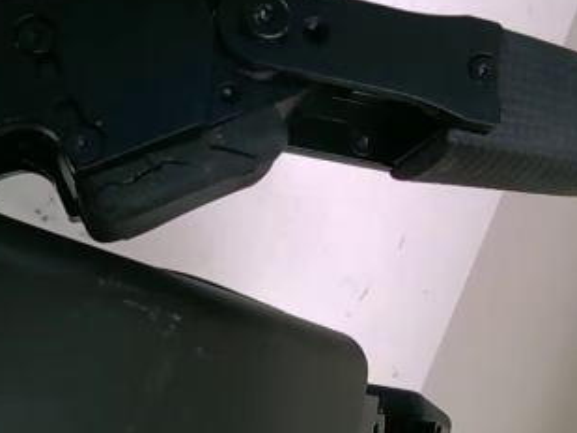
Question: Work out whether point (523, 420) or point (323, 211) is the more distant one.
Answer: point (523, 420)

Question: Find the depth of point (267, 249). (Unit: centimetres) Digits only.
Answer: 35.8

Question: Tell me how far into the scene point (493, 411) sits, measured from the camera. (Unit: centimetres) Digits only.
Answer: 65.6

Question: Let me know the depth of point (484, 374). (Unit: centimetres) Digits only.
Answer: 66.2

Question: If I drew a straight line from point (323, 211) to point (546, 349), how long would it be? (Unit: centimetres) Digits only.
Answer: 35.6

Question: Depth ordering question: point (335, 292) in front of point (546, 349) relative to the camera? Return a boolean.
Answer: True

